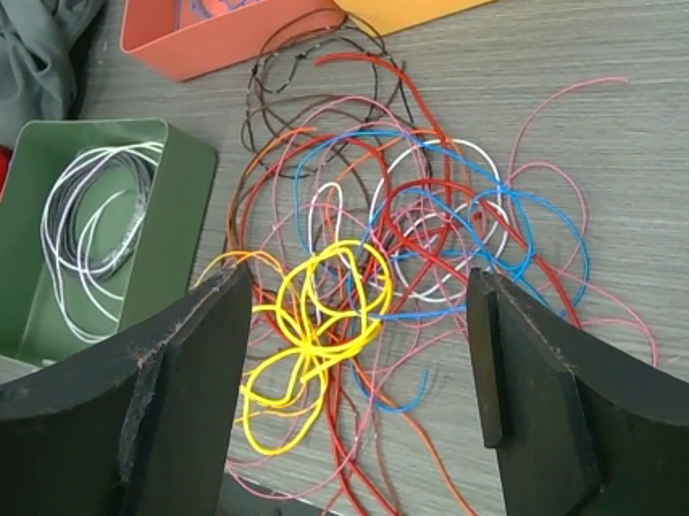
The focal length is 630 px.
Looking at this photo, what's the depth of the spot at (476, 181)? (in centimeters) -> Its depth is about 39.3 cm.
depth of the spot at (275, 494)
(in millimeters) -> Its depth is about 426 mm.
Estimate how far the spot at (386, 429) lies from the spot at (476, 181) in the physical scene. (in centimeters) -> My estimate is 16.2 cm.
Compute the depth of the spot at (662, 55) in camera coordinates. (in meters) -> I'd estimate 0.352 m.
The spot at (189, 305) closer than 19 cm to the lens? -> Yes.
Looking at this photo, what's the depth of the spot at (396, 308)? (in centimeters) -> Looks like 39.4 cm.
